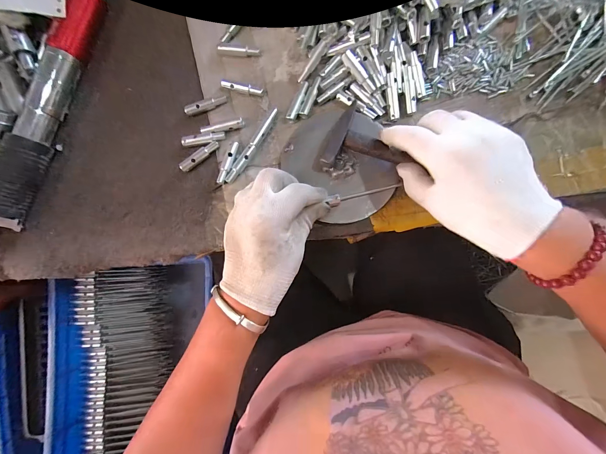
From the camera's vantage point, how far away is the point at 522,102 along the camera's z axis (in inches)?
12.23

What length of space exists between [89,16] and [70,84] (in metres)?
0.086

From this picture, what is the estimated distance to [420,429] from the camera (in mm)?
202

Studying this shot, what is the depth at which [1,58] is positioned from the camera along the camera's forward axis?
34.3 cm

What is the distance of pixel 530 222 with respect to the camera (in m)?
0.205

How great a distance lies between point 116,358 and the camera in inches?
21.08

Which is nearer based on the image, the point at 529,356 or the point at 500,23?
the point at 500,23

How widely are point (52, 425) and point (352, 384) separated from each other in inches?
22.03

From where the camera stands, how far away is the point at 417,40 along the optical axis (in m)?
0.315

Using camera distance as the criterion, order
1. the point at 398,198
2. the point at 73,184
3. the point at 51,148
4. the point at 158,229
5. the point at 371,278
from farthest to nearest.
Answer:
the point at 158,229 → the point at 371,278 → the point at 73,184 → the point at 51,148 → the point at 398,198

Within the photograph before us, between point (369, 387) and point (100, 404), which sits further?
point (100, 404)

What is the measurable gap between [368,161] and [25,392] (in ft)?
2.948

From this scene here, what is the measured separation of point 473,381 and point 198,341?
0.238m

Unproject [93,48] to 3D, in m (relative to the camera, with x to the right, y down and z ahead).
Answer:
(-0.264, -0.226, 0.353)

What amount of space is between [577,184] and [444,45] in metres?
0.210

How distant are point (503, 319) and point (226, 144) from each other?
48.1 cm

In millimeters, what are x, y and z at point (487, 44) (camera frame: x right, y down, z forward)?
(213, -211, 322)

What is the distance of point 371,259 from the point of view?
477 mm

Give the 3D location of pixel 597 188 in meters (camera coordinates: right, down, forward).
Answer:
(0.308, -0.041, 0.292)

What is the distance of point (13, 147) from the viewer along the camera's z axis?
1.054 feet

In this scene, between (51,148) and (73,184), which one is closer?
(51,148)

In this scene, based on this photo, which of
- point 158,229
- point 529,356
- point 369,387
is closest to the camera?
point 369,387

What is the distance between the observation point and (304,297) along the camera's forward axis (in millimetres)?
458
